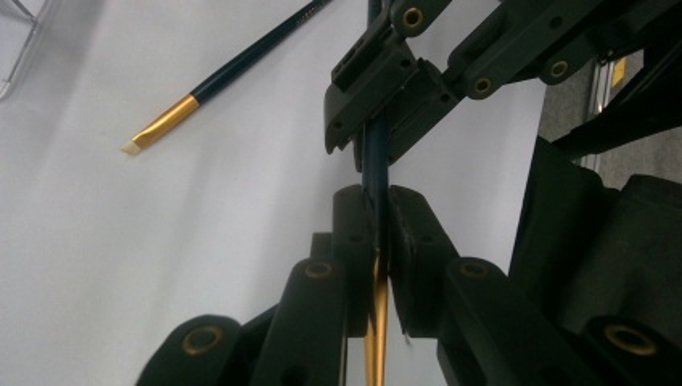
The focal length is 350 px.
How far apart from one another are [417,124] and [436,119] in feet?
0.050

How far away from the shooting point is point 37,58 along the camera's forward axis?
16.0cm

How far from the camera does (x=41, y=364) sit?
0.489ft

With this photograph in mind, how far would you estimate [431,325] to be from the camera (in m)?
0.077

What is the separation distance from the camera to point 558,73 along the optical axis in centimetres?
10.4

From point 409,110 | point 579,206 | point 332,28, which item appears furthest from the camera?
point 579,206

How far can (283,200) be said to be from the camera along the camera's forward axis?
0.616 feet

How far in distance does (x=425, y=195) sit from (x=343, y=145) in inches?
5.06

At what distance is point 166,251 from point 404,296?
0.435 ft

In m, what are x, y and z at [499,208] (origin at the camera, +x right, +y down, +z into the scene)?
(0.105, 0.010, 0.232)

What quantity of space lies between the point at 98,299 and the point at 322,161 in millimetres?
126

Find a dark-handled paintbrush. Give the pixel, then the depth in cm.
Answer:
[375,161], 9.9 cm

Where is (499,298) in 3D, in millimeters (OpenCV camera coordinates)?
(28, 19, 62)

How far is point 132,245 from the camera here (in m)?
0.164

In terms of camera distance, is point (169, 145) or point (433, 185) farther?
point (433, 185)

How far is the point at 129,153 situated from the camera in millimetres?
167

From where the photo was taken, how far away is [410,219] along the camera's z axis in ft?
0.285

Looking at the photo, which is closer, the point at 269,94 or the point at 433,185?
the point at 269,94
